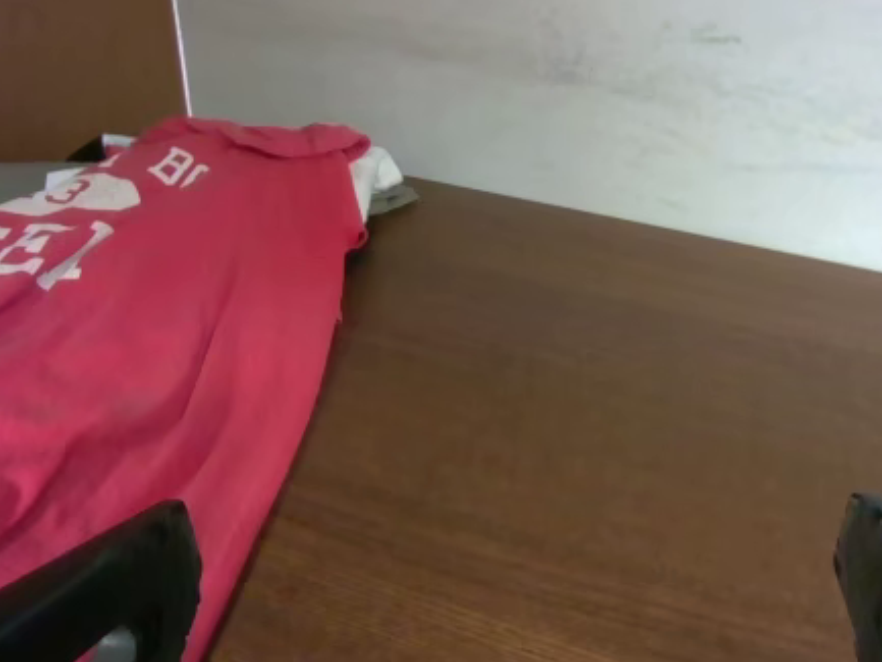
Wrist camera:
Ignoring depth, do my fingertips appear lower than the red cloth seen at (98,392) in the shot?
yes

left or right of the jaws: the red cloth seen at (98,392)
left

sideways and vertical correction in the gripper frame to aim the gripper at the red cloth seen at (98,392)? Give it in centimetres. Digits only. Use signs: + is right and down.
(-20.3, 10.6)

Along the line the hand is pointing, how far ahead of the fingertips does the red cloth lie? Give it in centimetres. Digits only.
19.1

